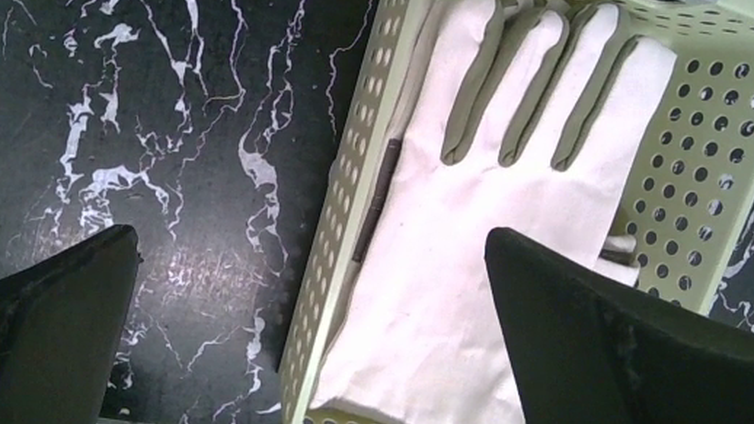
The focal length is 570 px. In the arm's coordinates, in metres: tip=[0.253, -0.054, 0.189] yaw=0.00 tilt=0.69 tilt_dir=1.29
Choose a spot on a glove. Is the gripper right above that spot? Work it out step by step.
Glove: pixel (499, 191)
Where the gripper would land: (243, 133)
Error right in the picture ≈ 0.137 m
Error up in the picture ≈ -0.031 m
Picture right, in the arm's axes = (cos(yaw), sin(yaw)) = (cos(0.00), sin(0.00)) = (1.000, 0.000)
Picture up, in the arm's axes = (-sin(yaw), cos(yaw)) = (0.000, 1.000)
Move = error right × picture right + error up × picture up = 0.137 × (1.000, 0.000) + (-0.031) × (0.000, 1.000) = (0.137, -0.031) m
New position = tip + move = (0.253, -0.054) + (0.137, -0.031) = (0.390, -0.085) m
Length of the move = √(0.137² + (-0.031)²) = 0.140 m
Lined up (within 0.02 m)? 0.140 ≥ 0.02, so no
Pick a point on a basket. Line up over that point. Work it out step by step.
Basket: pixel (347, 235)
Where the gripper would land: (243, 133)
Error right in the picture ≈ 0.037 m
Error up in the picture ≈ -0.035 m
Picture right, in the arm's axes = (cos(yaw), sin(yaw)) = (cos(0.00), sin(0.00)) = (1.000, 0.000)
Picture up, in the arm's axes = (-sin(yaw), cos(yaw)) = (0.000, 1.000)
Move = error right × picture right + error up × picture up = 0.037 × (1.000, 0.000) + (-0.035) × (0.000, 1.000) = (0.037, -0.035) m
New position = tip + move = (0.253, -0.054) + (0.037, -0.035) = (0.290, -0.089) m
Length of the move = √(0.037² + (-0.035)²) = 0.051 m
Lined up to begin with (within 0.02 m)? 0.051 ≥ 0.02, so no
